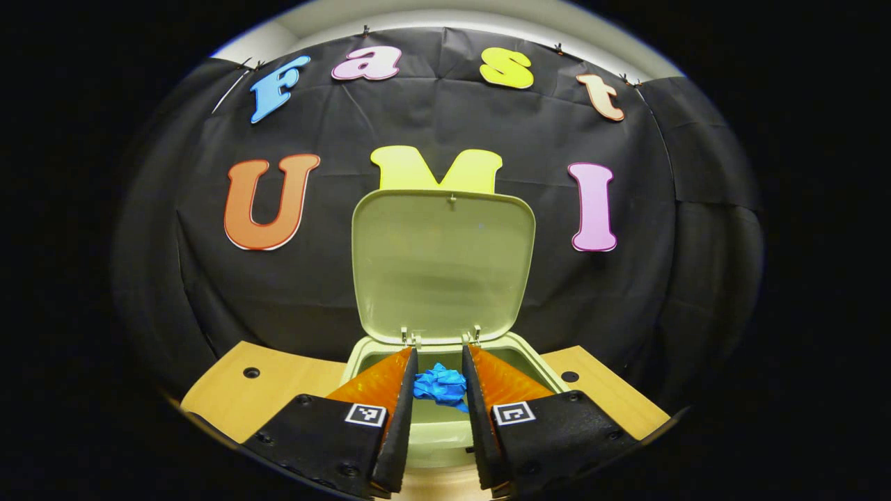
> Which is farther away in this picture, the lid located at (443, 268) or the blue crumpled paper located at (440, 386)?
The lid, it's more distant.
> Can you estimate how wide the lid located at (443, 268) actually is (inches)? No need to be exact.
7 in wide.
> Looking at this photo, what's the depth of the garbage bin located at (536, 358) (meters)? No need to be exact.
Roughly 0.20 m from the viewpoint.
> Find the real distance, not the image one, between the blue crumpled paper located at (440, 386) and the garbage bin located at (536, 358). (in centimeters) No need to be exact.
I get 14 cm.
